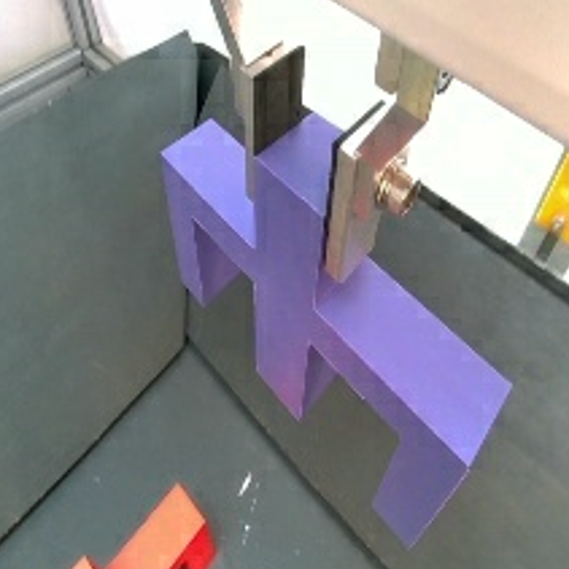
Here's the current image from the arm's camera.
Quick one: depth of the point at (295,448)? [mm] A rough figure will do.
About 373 mm from the camera.
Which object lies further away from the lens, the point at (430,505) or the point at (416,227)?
It would be the point at (416,227).
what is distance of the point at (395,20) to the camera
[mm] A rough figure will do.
75 mm, roughly.
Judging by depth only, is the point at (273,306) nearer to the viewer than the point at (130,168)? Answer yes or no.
yes
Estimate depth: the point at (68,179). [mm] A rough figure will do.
369 mm from the camera.
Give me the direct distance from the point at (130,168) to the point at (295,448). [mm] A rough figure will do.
Close to 250 mm.
